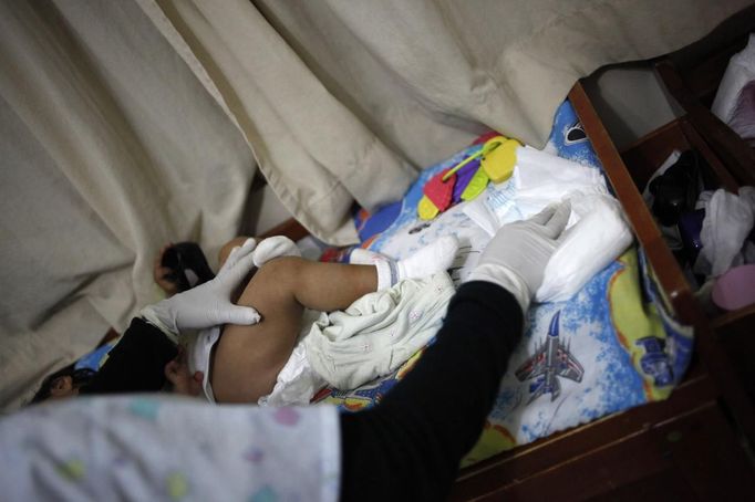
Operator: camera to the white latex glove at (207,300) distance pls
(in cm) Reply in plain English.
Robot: Maybe 88.1 centimeters.
